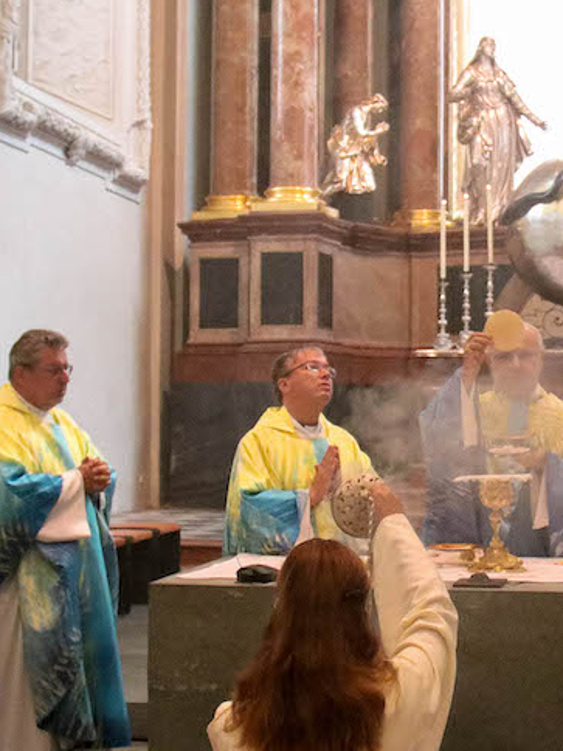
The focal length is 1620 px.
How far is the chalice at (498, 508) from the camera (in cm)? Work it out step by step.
Edges: (493, 474), (493, 573)
Actual size ≈ 29.7 cm
Apparent size = 573 - 474 = 99 px
Distance = focal length * actual size / apparent size = 1620 * 29.7 / 99 = 486.0 cm
